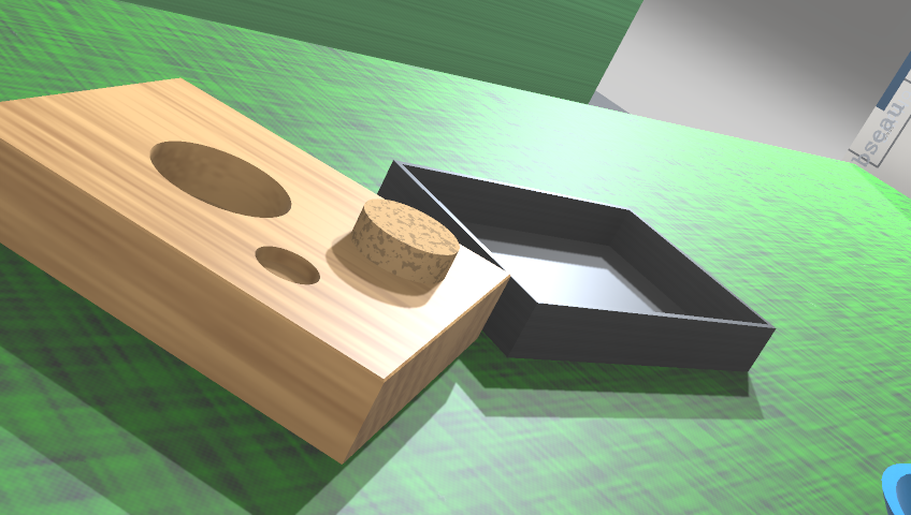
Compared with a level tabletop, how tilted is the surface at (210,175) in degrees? 90 deg
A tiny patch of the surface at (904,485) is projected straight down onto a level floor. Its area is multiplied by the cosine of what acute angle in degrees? 48 deg
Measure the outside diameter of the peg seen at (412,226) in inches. 1.1 inches
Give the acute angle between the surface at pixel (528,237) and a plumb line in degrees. 89 deg
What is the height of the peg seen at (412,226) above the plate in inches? 0.3 inches
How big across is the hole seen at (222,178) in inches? 1.5 inches
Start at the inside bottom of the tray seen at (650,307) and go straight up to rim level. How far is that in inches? 0.7 inches
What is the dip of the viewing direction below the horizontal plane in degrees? 20 deg
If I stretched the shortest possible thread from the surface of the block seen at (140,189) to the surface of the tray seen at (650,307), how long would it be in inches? 0.2 inches
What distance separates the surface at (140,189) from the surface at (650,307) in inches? 8.5 inches
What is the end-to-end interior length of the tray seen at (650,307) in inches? 4.7 inches
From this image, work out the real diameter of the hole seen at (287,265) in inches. 0.6 inches
